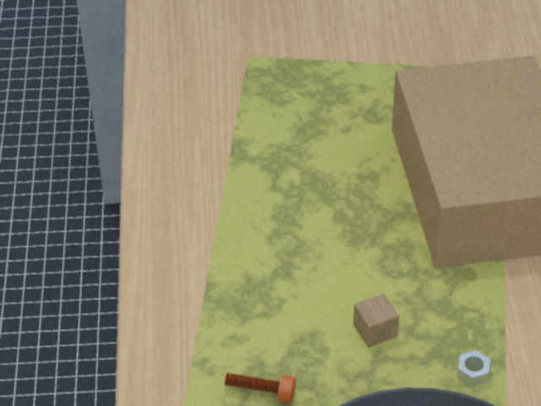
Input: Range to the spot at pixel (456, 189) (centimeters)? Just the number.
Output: 127
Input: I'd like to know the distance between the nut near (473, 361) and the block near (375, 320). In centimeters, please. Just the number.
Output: 9
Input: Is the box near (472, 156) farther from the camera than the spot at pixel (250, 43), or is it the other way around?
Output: spot at pixel (250, 43)
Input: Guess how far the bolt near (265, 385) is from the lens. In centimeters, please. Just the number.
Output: 120
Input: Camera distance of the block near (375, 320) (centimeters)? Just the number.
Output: 123
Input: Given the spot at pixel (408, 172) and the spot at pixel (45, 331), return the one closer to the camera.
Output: spot at pixel (408, 172)
